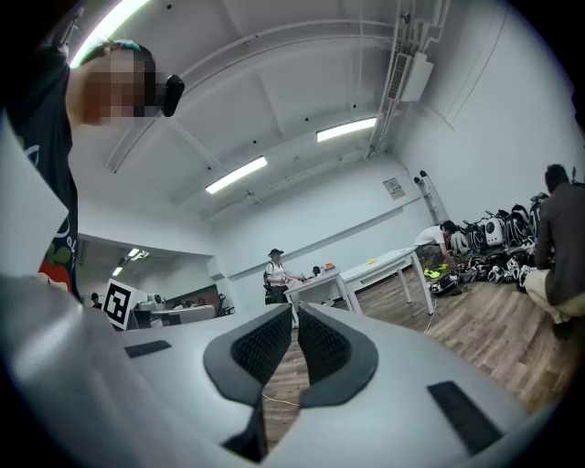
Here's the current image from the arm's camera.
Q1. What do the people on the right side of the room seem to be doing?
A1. Sorting or handling piled equipment

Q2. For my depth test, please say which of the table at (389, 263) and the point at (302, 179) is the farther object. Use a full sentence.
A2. In terms of distance to the camera, between the table at (389, 263) and the point at (302, 179) the larger belongs to the point at (302, 179).

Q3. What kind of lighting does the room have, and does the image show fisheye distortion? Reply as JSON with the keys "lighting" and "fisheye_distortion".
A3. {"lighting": "bright ceiling strip lights", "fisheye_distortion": true}

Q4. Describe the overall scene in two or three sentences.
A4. A wide fisheye view shows a large white-walled room with a wood-look floor, white tables and several people. A pair of dark gripper jaws is in the foreground, and a person with a pixelated face stands close by at the left. At the right, two people are crouched or bending near a big pile of black and white equipment along the wall.

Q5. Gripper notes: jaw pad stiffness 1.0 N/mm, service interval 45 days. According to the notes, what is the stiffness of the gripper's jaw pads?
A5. 1.0 N/mm

